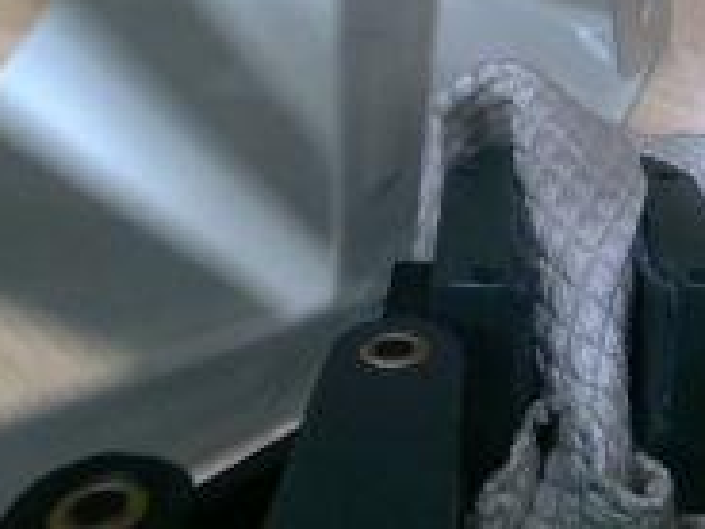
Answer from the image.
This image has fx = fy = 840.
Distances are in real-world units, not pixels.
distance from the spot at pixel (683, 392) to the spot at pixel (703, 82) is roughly 8.6 cm
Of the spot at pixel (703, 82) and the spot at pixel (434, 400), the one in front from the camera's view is the spot at pixel (434, 400).
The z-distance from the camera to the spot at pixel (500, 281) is 7.8 cm.
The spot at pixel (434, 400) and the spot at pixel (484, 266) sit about 1.8 cm from each other.
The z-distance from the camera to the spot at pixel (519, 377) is 7.9 cm.
